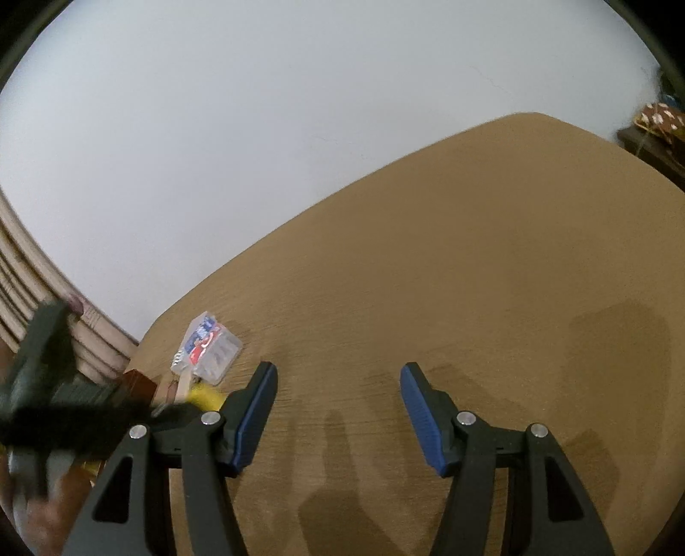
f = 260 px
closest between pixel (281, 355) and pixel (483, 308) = pixel (483, 308)
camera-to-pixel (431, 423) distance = 7.5cm
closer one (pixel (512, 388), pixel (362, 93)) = pixel (512, 388)
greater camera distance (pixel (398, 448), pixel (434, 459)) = pixel (398, 448)
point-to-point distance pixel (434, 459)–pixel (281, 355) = 17.6cm
